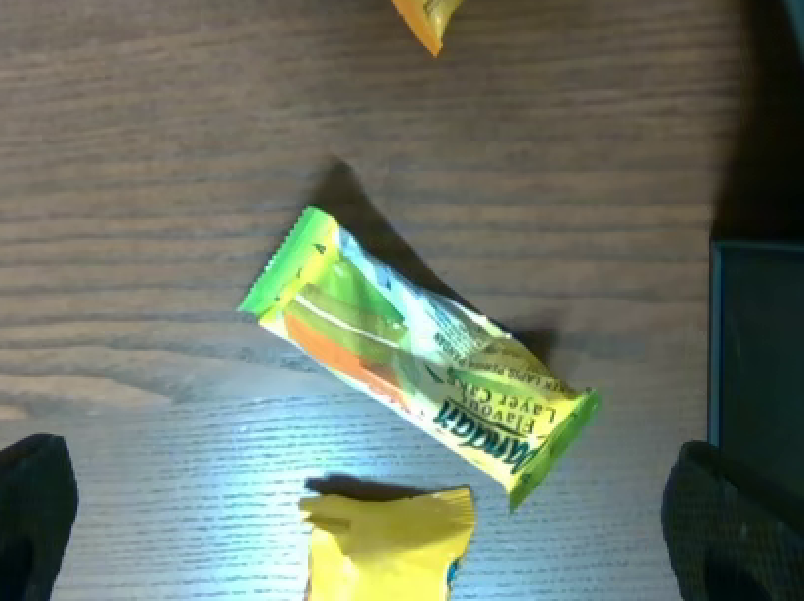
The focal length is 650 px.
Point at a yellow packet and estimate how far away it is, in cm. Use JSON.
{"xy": [392, 536], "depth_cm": 22.8}
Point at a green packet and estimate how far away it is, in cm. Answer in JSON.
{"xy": [417, 358], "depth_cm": 22.2}
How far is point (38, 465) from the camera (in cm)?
8.7
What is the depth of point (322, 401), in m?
0.25
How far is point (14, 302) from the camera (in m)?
0.25
